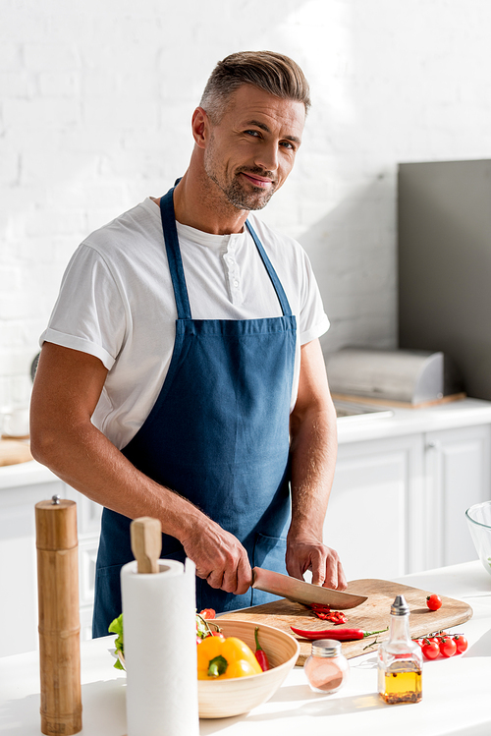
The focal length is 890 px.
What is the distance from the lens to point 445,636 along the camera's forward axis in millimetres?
1342

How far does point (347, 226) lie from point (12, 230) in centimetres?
139

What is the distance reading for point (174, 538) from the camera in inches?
64.7

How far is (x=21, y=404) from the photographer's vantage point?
2.95 meters

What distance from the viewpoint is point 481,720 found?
44.1 inches

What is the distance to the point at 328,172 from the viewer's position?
11.6ft

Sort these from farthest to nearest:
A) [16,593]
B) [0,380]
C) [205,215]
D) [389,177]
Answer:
[389,177] > [0,380] > [16,593] > [205,215]

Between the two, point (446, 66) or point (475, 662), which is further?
point (446, 66)

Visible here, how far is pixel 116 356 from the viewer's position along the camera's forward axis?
1630 millimetres

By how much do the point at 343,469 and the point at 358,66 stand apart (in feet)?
5.45

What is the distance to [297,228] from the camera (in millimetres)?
3465

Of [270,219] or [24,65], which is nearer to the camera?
[24,65]

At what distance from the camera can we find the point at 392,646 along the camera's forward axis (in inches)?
44.3

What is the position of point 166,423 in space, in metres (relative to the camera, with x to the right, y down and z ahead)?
(-0.15, 0.10, 1.67)

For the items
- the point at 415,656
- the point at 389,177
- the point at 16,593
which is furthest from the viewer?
the point at 389,177

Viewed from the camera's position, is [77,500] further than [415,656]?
Yes

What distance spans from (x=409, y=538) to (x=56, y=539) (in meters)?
2.29

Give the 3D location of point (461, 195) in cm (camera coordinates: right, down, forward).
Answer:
(82, -66, 338)

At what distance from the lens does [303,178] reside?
3.46 m

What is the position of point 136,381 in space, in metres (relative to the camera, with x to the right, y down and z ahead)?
(-0.21, 0.03, 1.66)

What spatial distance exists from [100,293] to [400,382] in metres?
1.87

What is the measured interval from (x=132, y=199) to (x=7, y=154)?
46 centimetres

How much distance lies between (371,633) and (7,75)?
2179 millimetres
